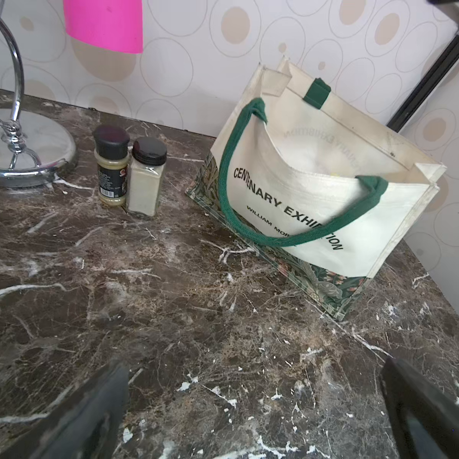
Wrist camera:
The tote bag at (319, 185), left or right of the fingertips, and how much? From here, 6.8 cm right.
For the next grasp on the green handle, shift left or shift right? From what I can see, right.
Along the gripper's pointing direction, how far is the fingertip plane from the tote bag? Around 19.4 cm forward.
How far is the green handle from where the picture was taken? The camera is 26.1 cm from the green handle.
